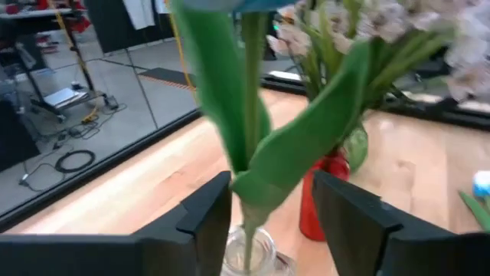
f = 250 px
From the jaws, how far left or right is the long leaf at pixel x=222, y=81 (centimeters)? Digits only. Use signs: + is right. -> -2.0
